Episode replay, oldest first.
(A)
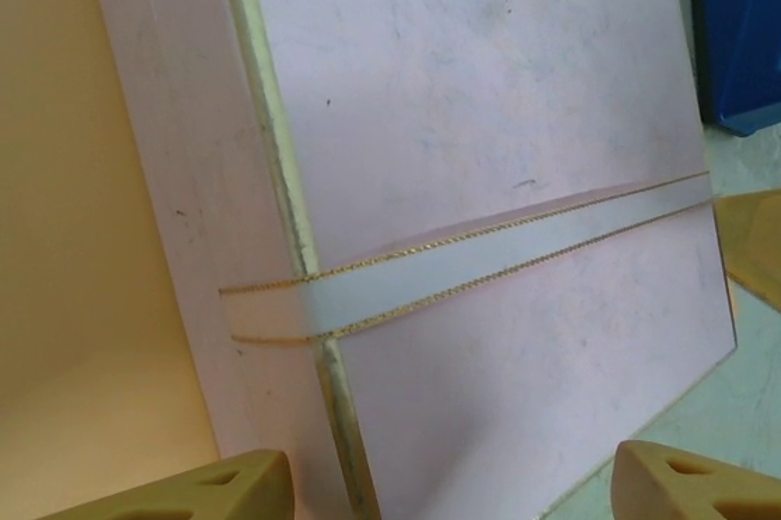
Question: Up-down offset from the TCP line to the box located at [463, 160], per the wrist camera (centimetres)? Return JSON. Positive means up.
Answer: {"up_cm": 4.5}

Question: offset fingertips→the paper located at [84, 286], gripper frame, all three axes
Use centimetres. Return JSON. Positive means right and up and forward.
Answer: {"right_cm": -8.0, "up_cm": 1.6, "forward_cm": 3.6}

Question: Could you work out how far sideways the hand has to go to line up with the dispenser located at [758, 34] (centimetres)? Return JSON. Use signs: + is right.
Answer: {"right_cm": 18.1}

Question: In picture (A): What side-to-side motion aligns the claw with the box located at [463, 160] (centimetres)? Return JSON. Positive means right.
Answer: {"right_cm": 0.3}

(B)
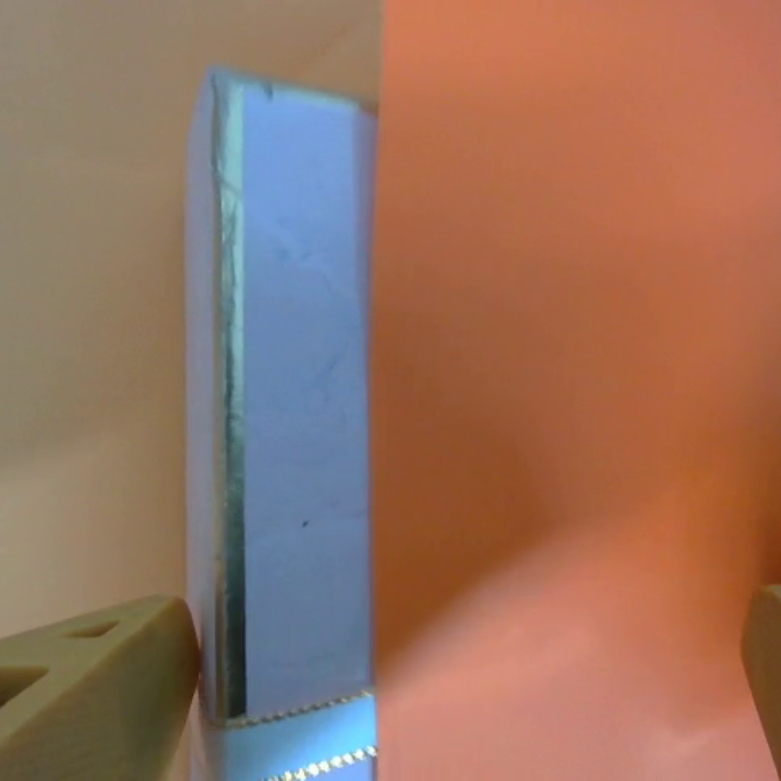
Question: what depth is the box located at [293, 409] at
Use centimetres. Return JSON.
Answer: {"estimate_cm": 8.9}

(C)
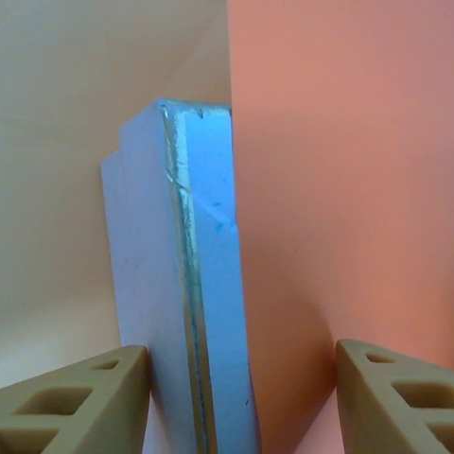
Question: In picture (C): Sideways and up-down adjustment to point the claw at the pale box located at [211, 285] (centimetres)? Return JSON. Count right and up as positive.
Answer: {"right_cm": -0.5, "up_cm": 3.2}

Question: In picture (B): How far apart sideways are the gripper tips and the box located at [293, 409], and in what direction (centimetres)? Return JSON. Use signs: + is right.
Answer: {"right_cm": -2.4}

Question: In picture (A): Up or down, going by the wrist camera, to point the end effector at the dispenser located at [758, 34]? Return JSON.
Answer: {"estimate": "up"}

